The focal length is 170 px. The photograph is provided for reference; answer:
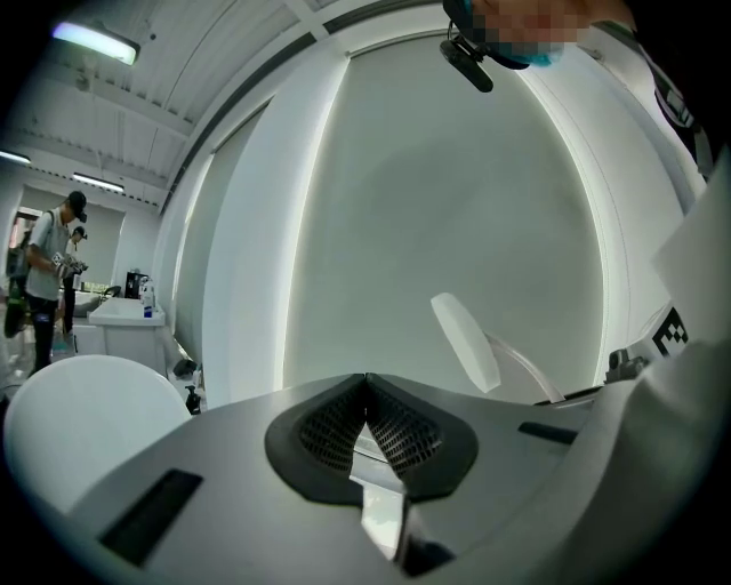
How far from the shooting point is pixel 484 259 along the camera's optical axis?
0.976 feet

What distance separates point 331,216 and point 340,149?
272mm

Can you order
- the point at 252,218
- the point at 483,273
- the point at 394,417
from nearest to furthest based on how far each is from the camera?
the point at 394,417 < the point at 483,273 < the point at 252,218

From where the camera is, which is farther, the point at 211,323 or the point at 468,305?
the point at 211,323

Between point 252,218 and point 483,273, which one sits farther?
point 252,218

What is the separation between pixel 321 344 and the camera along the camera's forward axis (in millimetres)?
427

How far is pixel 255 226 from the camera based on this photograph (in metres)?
0.453

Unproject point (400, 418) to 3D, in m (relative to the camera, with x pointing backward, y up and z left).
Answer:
(-0.070, -0.060, -0.016)

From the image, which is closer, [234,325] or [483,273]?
[483,273]

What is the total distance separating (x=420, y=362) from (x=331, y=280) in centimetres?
28.2

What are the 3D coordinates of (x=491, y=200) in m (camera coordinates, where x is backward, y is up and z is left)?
(-0.297, 0.196, -0.265)

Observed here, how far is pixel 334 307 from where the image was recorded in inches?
16.55

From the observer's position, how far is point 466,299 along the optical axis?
30.6 centimetres

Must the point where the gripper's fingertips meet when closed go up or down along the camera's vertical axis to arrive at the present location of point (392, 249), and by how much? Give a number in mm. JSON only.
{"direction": "up", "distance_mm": 148}

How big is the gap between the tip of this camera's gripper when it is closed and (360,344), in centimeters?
28.2

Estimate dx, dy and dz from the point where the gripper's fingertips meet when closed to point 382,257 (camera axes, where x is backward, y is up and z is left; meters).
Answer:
(-0.272, 0.132, -0.025)

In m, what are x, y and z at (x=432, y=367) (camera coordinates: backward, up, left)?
(-0.317, -0.149, -0.129)

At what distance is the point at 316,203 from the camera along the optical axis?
0.483 m

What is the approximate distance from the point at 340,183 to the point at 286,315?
426mm

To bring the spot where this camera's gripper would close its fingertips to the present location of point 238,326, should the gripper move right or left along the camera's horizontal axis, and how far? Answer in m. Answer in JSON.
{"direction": "left", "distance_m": 0.371}

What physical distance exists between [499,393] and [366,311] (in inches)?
12.83

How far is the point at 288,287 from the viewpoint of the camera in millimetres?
492

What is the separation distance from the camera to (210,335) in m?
0.432

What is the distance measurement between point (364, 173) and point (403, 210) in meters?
0.179

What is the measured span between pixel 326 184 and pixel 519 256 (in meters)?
0.542

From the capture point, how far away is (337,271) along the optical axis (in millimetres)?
427

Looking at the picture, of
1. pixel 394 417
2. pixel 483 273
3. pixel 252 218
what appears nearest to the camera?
pixel 394 417
